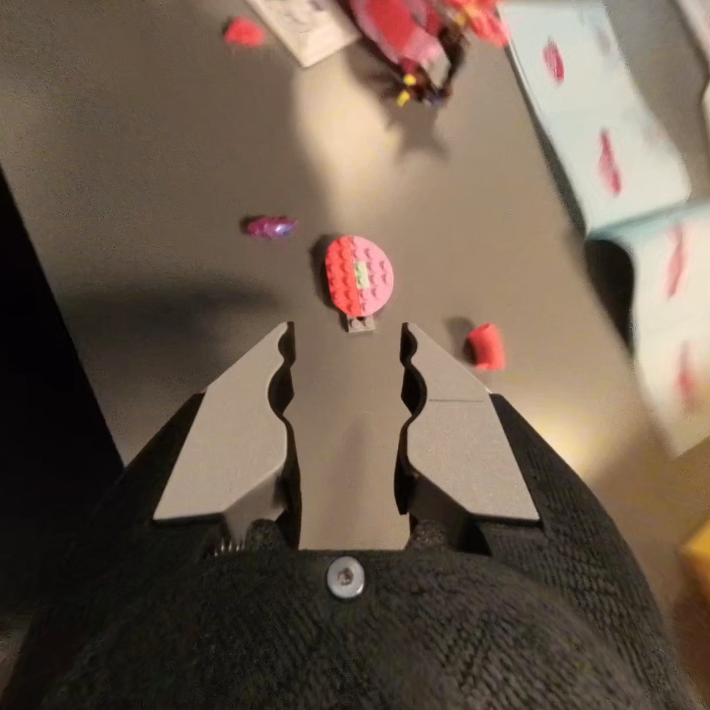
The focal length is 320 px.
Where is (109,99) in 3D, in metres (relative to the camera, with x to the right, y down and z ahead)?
(-0.127, -0.132, 0.164)

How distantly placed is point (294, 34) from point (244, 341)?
195mm

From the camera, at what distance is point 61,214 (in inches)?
5.99

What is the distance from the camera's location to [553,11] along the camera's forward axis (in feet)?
0.90

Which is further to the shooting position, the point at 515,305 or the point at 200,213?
the point at 515,305

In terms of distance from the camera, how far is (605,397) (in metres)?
0.24

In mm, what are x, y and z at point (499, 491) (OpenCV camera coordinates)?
(30, 28, 68)

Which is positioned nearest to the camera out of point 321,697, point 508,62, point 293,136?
point 321,697

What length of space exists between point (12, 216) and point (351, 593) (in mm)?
212

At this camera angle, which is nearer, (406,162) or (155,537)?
(155,537)

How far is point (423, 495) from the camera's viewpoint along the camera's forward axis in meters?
0.07

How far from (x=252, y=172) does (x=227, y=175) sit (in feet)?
0.05

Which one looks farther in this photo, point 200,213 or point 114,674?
point 200,213

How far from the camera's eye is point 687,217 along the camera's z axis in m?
0.26

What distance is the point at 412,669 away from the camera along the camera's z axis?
4.2cm

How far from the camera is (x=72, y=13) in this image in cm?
16.3

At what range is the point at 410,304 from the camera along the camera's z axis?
0.20m

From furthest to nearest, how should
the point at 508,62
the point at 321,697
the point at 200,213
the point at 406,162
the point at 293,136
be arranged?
the point at 508,62, the point at 406,162, the point at 293,136, the point at 200,213, the point at 321,697

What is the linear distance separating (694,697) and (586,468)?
6.70 inches

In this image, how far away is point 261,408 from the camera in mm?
88

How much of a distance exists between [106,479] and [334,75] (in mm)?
288

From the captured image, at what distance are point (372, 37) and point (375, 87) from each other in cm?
2.8

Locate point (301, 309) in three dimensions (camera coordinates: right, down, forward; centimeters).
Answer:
(-3.0, -2.6, 18.1)
